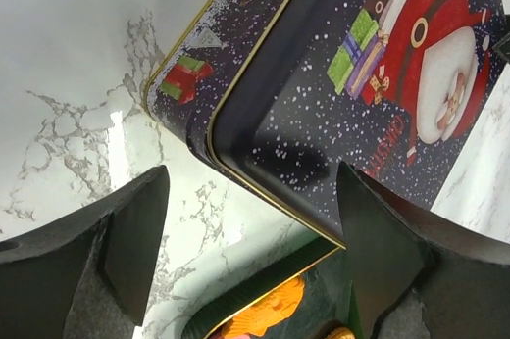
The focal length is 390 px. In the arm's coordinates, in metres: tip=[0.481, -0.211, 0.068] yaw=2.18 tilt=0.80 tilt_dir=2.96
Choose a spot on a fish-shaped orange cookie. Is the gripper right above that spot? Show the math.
Fish-shaped orange cookie: at (280, 304)
Going straight down, the gripper lands at: (250, 172)
Offset right in the picture ~ 0.054 m
Offset up in the picture ~ -0.133 m
Picture right, in the arm's axes = (cos(yaw), sin(yaw)) = (cos(2.18), sin(2.18)) = (-0.572, 0.820)
Picture up, in the arm's axes = (-sin(yaw), cos(yaw)) = (-0.820, -0.572)
Move = offset right * picture right + offset up * picture up = 0.054 * (-0.572, 0.820) + (-0.133) * (-0.820, -0.572) = (0.078, 0.120) m
New position = tip + move = (0.481, -0.211) + (0.078, 0.120) = (0.559, -0.091) m
Length of the move = sqrt(0.078**2 + 0.120**2) = 0.143 m
Lined up (within 0.02 m)? 0.143 >= 0.02, so no
